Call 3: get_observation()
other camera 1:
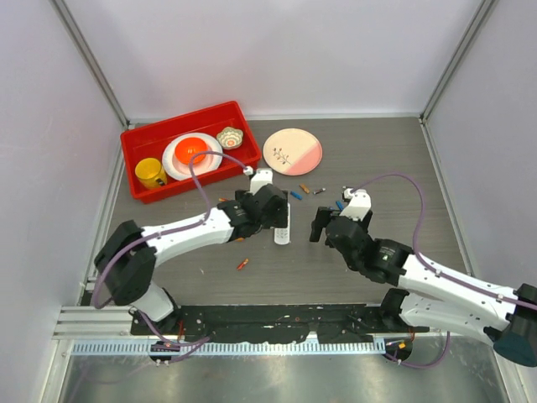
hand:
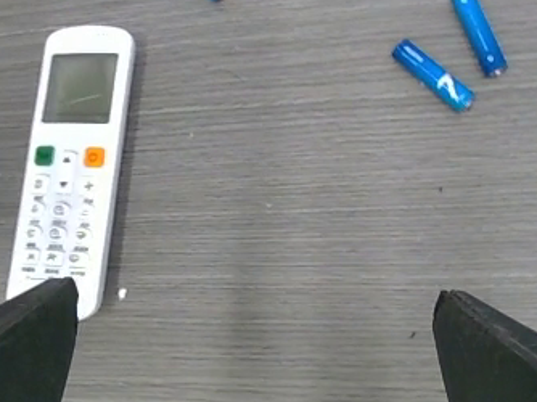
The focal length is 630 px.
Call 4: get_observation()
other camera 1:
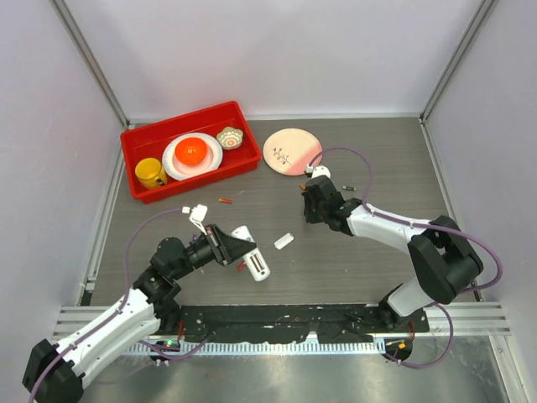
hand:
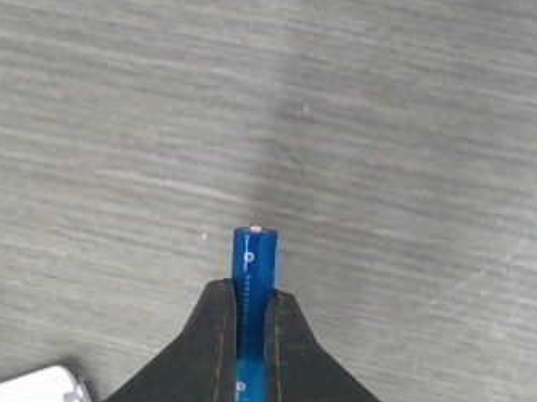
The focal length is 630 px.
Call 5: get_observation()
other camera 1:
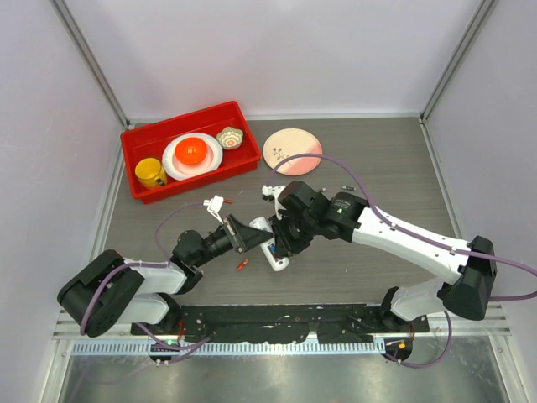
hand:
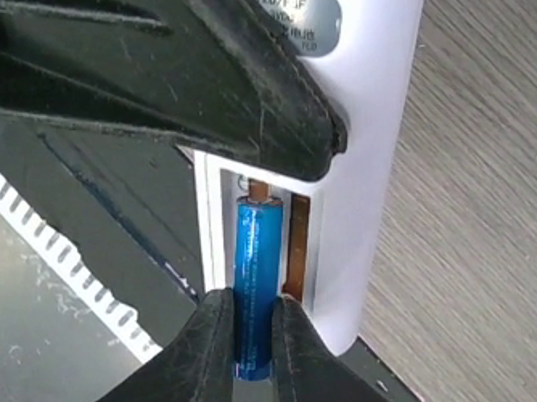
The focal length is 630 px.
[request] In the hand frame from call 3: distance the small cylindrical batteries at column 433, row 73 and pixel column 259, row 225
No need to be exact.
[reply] ~10 centimeters
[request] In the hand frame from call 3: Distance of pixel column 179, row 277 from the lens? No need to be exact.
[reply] ~30 centimeters
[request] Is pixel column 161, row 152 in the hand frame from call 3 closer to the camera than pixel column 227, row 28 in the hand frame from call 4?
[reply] no
